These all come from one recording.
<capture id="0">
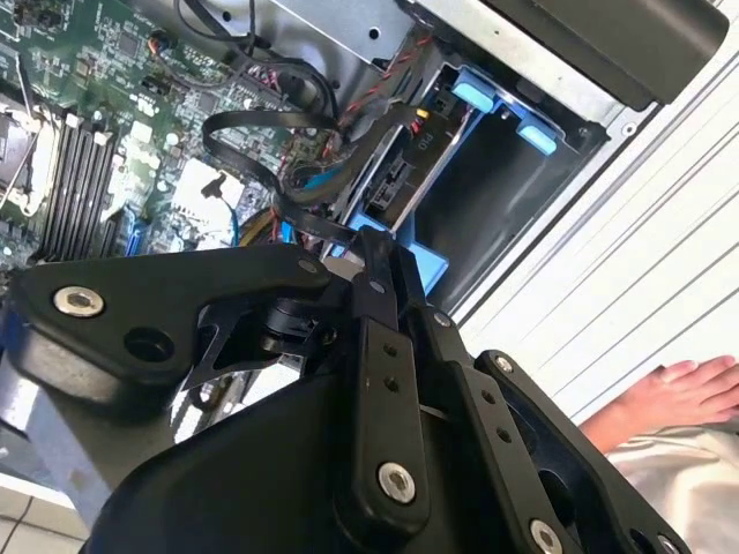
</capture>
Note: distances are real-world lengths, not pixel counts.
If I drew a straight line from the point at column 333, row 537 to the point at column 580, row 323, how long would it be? approx 0.41 meters
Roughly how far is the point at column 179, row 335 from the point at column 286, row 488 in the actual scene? My estimate is 0.03 meters.
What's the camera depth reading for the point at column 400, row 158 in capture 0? Close to 0.20 meters.
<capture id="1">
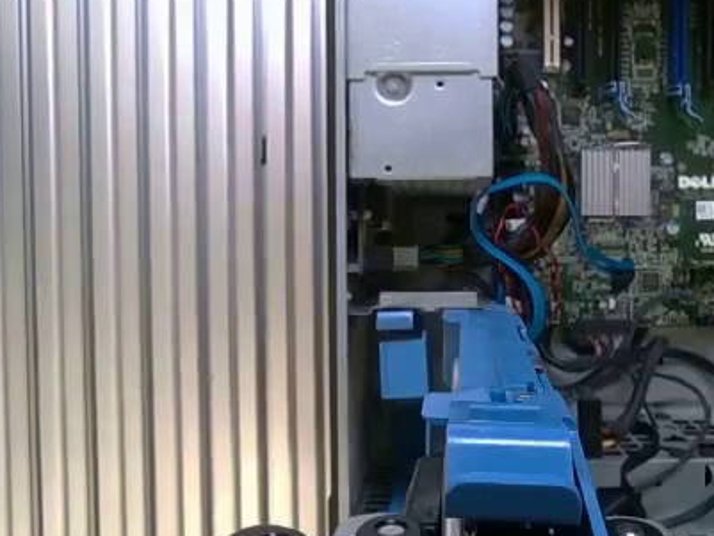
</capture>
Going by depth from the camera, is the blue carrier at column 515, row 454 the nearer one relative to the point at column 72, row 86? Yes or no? yes
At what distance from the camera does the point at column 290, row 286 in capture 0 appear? Its depth is about 0.11 meters.
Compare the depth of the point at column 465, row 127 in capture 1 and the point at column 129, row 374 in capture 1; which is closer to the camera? The point at column 465, row 127 in capture 1 is nearer.
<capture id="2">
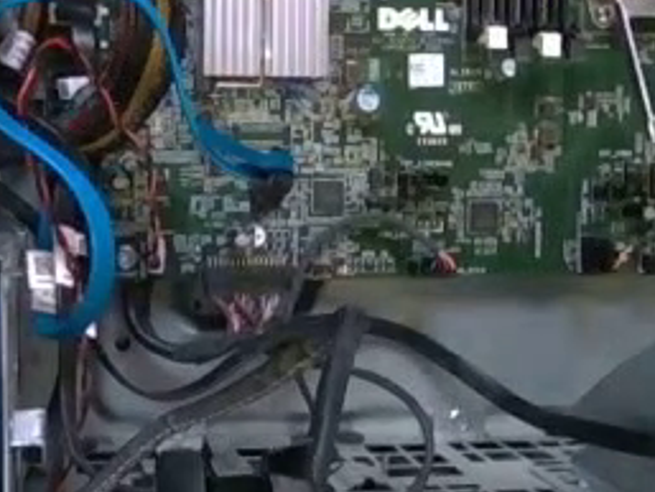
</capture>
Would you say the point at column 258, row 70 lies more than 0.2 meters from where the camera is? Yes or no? yes
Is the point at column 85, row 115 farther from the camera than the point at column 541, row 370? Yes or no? no
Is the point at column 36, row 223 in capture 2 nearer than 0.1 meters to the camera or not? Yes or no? no
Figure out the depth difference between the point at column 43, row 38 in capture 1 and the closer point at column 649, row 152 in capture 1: 0.07 meters behind.
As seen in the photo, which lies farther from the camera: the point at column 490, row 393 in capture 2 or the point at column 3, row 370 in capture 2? The point at column 490, row 393 in capture 2.
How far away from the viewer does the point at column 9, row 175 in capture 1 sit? Estimated at 0.50 meters.
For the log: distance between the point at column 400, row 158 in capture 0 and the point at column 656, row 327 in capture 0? My estimate is 0.35 meters.
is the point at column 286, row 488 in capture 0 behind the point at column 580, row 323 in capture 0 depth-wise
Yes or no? no
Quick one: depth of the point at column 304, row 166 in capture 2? Estimated at 0.36 meters.
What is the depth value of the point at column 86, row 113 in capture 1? Looks like 0.49 meters.
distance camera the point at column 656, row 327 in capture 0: The point at column 656, row 327 in capture 0 sits about 0.42 meters away.
